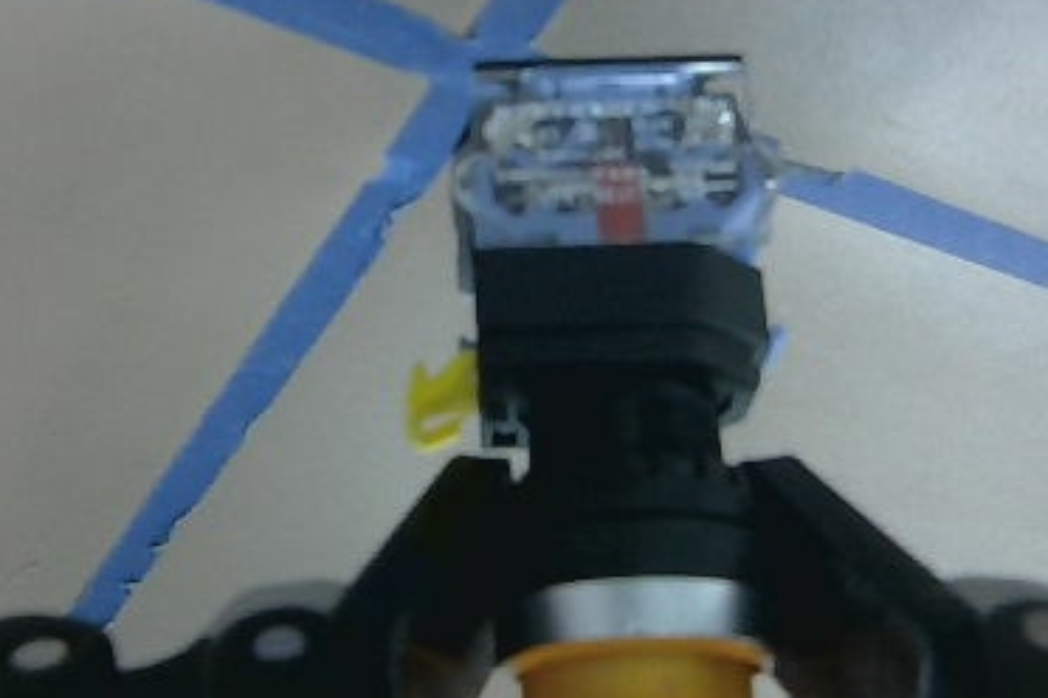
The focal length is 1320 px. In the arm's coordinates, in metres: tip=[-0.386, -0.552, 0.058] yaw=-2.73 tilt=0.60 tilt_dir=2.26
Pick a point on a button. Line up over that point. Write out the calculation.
Button: pixel (612, 361)
Going straight down, the gripper lands at: (526, 122)
Gap right in the image ≈ -0.002 m
Gap up in the image ≈ 0.030 m (measured parallel to the ground, though from here the point appears below the landing spot)
Image right, in the arm's axes = (cos(yaw), sin(yaw)) = (cos(-2.73), sin(-2.73)) = (-0.916, -0.400)
Image up, in the arm's axes = (-sin(yaw), cos(yaw)) = (0.400, -0.916)
Move = gap right * image right + gap up * image up = -0.002 * (-0.916, -0.400) + 0.030 * (0.400, -0.916) = (0.014, -0.027) m
Goal = tip + move = (-0.386, -0.552) + (0.014, -0.027) = (-0.372, -0.579) m
Distance to move = sqrt(0.014^2 + (-0.027)^2) = 0.030 m
Lined up before moving (within 0.02 m)? 0.030 >= 0.02, so no
